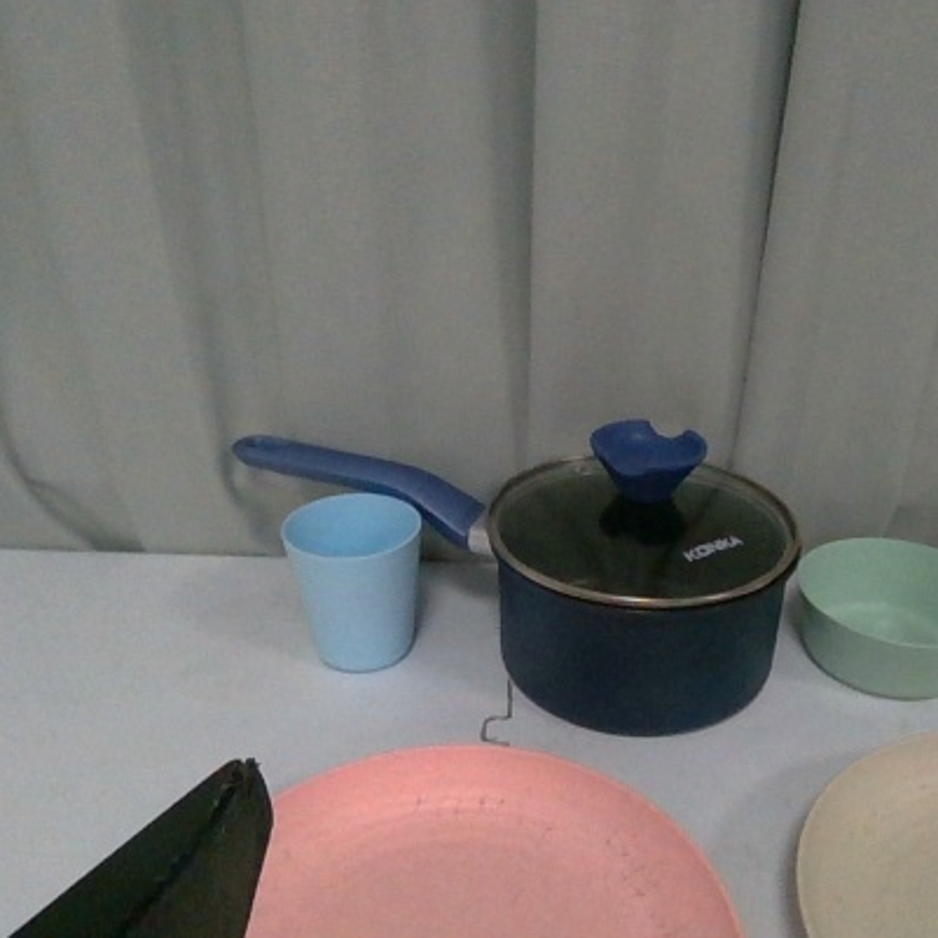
[request] L/R offset to the pink plate @ (478, 936) from the tips?
[reply] 3.6 centimeters left
[request] Work out how far the pink plate @ (478, 936) is from the camera's viewpoint.
[reply] about 38.5 centimeters
